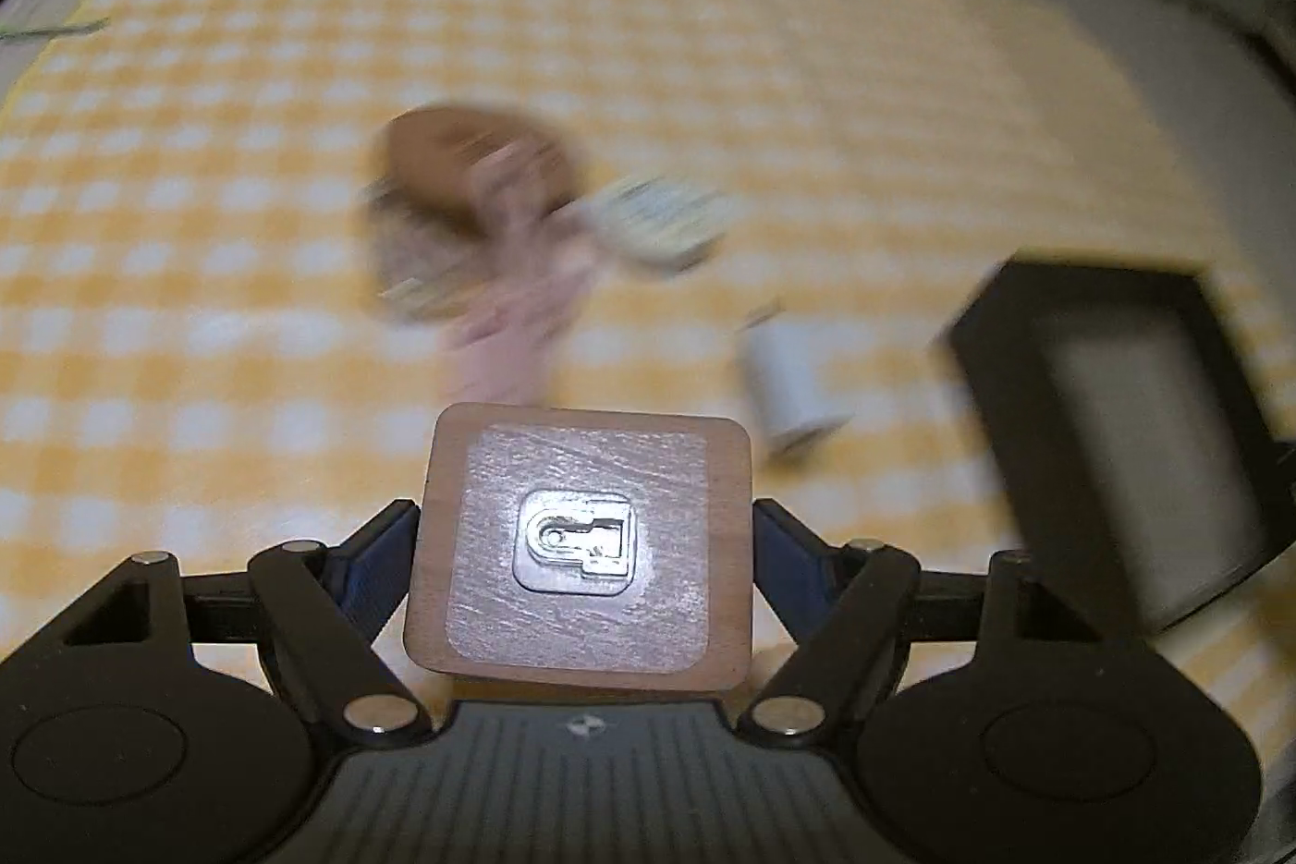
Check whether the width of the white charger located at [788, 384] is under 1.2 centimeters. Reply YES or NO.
NO
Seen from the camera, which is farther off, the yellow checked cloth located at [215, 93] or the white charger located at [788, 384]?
yellow checked cloth
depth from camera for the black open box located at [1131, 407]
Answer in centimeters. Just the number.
29.8
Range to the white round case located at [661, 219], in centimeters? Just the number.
31.4
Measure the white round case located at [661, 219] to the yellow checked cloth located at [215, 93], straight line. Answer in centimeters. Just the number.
24.8
